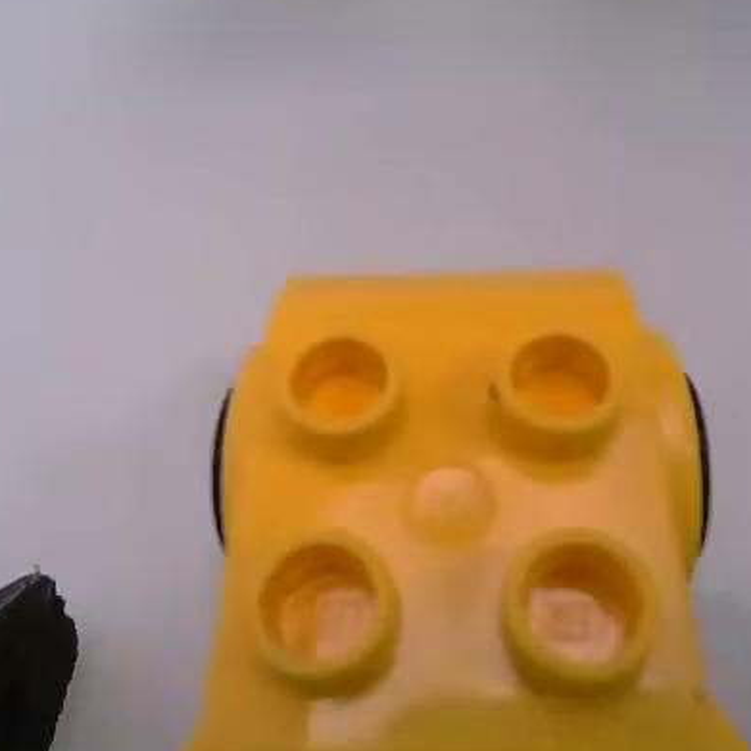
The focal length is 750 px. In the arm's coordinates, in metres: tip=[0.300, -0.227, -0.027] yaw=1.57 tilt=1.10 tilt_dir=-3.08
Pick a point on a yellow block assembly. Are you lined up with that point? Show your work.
Yellow block assembly: pixel (461, 458)
Where the gripper would land if it went straight down: (429, 621)
Offset right in the picture ≈ 0.007 m
Offset up in the picture ≈ 0.009 m
Picture right, in the arm's axes = (cos(yaw), sin(yaw)) = (cos(1.57), sin(1.57)) = (0.001, 1.000)
Picture up, in the arm's axes = (-sin(yaw), cos(yaw)) = (-1.000, 0.001)
Move = offset right × picture right + offset up × picture up = 0.007 × (0.001, 1.000) + 0.009 × (-1.000, 0.001) = (-0.009, 0.007) m
Goal = tip + move = (0.300, -0.227) + (-0.009, 0.007) = (0.291, -0.220) m
Length of the move = √((-0.009)² + 0.007²) = 0.011 m
Lined up (within 0.02 m)? 0.011 < 0.02, so yes
